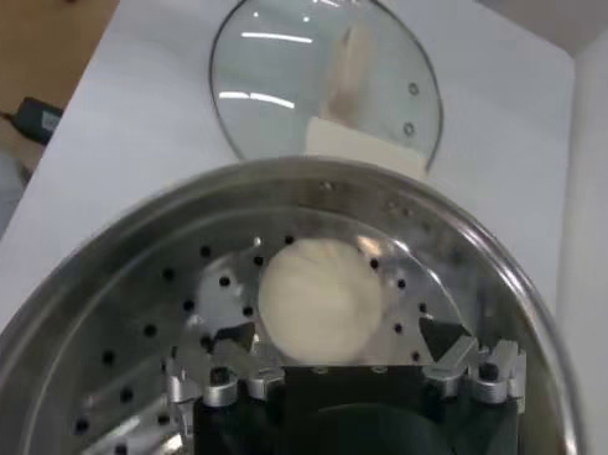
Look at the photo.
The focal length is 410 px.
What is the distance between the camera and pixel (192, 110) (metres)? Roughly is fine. 0.43
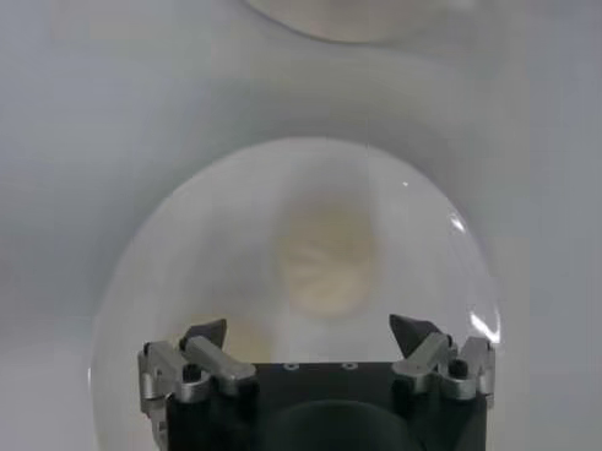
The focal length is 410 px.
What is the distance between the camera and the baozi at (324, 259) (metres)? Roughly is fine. 0.32
